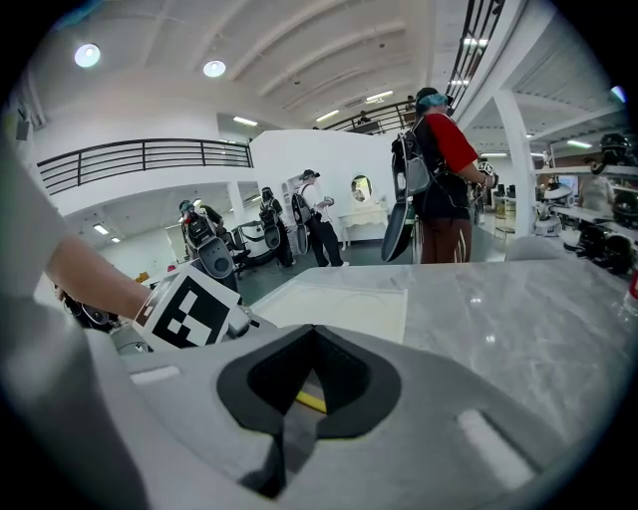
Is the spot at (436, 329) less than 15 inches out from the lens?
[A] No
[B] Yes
[B] Yes
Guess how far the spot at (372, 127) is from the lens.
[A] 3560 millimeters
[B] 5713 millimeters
[A] 3560 millimeters
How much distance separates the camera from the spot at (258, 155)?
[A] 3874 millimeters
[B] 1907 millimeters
[A] 3874 millimeters
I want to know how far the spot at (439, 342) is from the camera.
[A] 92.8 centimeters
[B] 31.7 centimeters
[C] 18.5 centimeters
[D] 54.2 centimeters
[C] 18.5 centimeters
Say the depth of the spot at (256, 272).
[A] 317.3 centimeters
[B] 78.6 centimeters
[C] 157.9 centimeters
[A] 317.3 centimeters
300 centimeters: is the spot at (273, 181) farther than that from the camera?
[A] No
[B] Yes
[B] Yes
